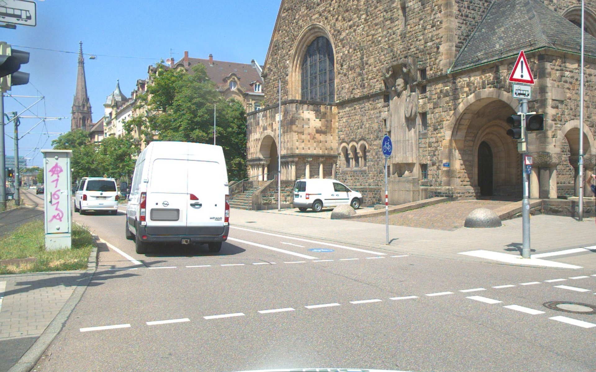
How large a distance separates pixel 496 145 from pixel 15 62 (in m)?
26.1

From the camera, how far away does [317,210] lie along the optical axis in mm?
28569

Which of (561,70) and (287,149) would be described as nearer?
(561,70)

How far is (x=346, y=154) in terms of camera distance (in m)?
34.7

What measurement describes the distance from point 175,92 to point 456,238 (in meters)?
42.5

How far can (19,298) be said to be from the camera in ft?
21.9

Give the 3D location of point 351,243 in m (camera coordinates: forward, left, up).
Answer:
(14.77, -1.43, -1.70)

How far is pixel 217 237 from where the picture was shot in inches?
435

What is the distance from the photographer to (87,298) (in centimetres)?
679

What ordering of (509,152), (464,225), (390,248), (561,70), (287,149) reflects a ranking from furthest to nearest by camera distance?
1. (287,149)
2. (509,152)
3. (561,70)
4. (464,225)
5. (390,248)

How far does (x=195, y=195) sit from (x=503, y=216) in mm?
12844

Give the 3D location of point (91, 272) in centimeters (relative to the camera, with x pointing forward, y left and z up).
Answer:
(883, 372, -150)

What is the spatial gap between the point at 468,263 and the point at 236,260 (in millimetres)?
5079

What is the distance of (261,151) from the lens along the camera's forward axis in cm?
3752

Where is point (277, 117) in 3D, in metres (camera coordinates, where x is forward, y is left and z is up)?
(34.84, 1.78, 4.35)

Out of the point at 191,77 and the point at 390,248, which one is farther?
the point at 191,77

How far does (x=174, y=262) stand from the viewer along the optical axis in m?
10.2

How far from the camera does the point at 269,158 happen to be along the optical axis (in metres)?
38.0

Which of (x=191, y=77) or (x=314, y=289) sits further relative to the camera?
(x=191, y=77)

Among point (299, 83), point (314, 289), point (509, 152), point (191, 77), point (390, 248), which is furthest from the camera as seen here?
point (191, 77)

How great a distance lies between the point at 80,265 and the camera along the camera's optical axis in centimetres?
911

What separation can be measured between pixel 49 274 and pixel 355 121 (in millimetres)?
26213

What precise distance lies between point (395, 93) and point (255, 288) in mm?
23435
